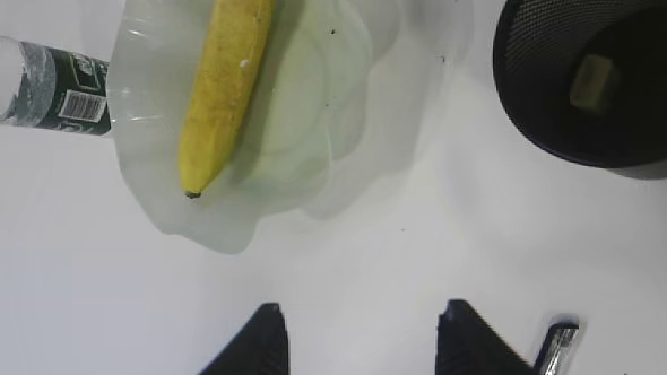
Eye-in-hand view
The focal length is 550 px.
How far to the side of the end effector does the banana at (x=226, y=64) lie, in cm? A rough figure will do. left: 8 centimeters
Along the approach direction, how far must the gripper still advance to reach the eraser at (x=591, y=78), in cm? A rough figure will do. 14 centimeters
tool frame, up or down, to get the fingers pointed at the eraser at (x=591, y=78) up
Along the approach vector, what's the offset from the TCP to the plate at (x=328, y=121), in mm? 254 millimeters
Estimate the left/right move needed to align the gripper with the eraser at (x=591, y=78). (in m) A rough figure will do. right: 0.10 meters
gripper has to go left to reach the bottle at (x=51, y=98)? yes
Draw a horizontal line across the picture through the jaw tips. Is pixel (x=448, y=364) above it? no
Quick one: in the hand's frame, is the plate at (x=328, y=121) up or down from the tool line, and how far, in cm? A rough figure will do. down: 3 centimeters
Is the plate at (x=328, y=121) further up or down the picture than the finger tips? up
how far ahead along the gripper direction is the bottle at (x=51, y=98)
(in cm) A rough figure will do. 30 centimeters
